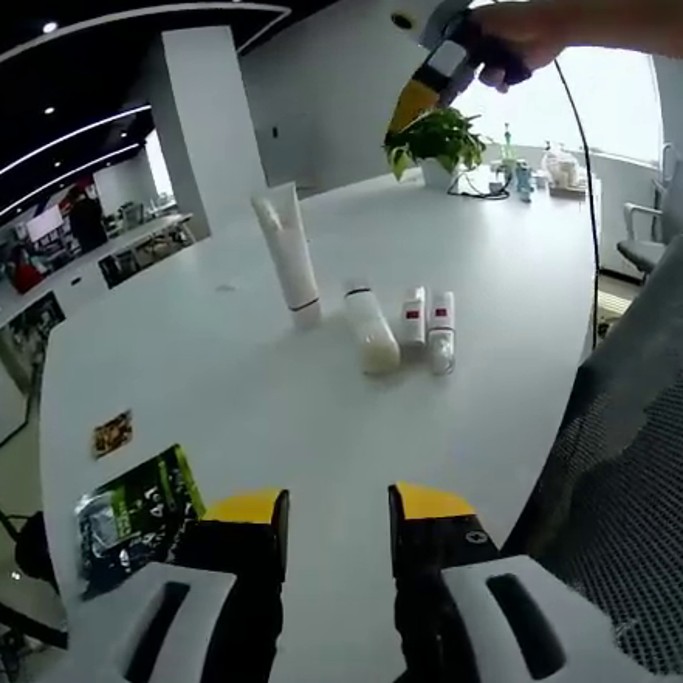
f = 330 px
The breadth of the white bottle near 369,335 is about 3.9 cm.
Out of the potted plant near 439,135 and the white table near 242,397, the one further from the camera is the potted plant.
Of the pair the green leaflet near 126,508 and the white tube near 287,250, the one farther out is the white tube.
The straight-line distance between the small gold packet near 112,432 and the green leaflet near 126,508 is 13.2 cm.
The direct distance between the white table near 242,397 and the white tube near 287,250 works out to 17.7 cm.
